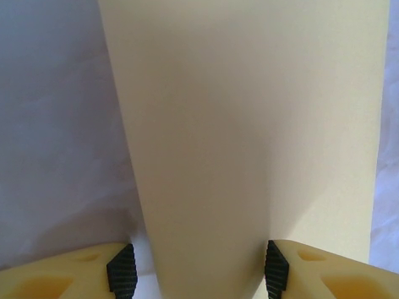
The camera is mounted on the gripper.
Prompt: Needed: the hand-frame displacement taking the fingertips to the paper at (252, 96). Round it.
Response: Roughly 1 cm right, 4 cm up and 2 cm forward.

